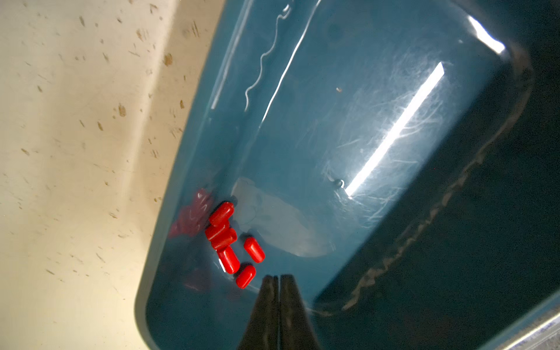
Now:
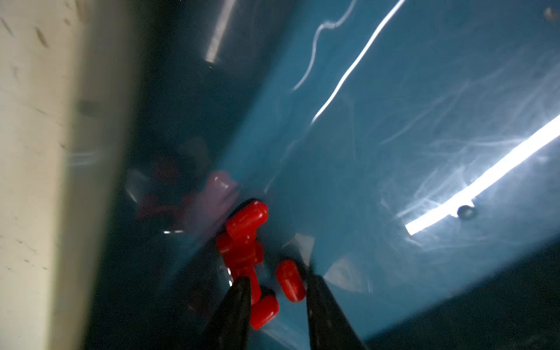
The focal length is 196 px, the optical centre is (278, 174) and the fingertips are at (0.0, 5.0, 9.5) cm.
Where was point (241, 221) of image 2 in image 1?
[218, 216]
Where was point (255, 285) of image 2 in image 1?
[233, 257]
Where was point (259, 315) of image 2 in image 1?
[243, 278]
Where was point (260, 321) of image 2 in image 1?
[244, 282]
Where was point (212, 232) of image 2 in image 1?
[202, 225]
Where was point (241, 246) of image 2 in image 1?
[220, 232]
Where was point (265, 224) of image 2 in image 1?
[233, 214]
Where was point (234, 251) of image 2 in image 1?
[217, 237]
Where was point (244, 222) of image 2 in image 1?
[220, 216]
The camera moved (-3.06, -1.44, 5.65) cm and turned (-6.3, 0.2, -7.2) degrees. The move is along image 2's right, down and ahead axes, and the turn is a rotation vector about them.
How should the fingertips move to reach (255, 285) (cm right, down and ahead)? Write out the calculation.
Same point in image 1: (233, 257)
Lens distortion: small
Corrected for the turn = (233, 257) rotated by (6.3, -0.2, 7.2) degrees = (226, 227)
Shift in y = 227 - 285 = -58 px
Pixels from centre = 227 - 174 = 53 px
Depth = (focal length * move down - pixels from centre * move ahead) / shift = (196 * (-1.44) - 53 * 5.65) / (-58) = (-282.24 - 299.45) / (-58) = -581.69 / (-58) = 10.0 cm
Right of the camera: about -1.2 cm
Down from the camera: about 5.3 cm
From the fingertips = (right, down, depth) - fingertips = (-1.2, 5.3, 10.0) - (0.0, 5.0, 9.5) = (-1.2, 0.3, 0.5) cm
Between the fingers? yes
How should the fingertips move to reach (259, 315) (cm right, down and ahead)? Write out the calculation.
Same point in image 1: (243, 278)
Lens distortion: small
Corrected for the turn = (243, 278) rotated by (6.3, -0.2, 7.2) degrees = (233, 247)
Shift in y = 247 - 315 = -68 px
Pixels from centre = 247 - 174 = 73 px
Depth = (focal length * move down - pixels from centre * move ahead) / shift = (196 * (-1.44) - 73 * 5.65) / (-68) = (-282.24 - 412.45) / (-68) = -694.69 / (-68) = 10.2 cm
Right of the camera: about -1.0 cm
Down from the camera: about 6.9 cm
From the fingertips = (right, down, depth) - fingertips = (-1.0, 6.9, 10.2) - (0.0, 5.0, 9.5) = (-1.0, 1.9, 0.7) cm
Between the fingers? no
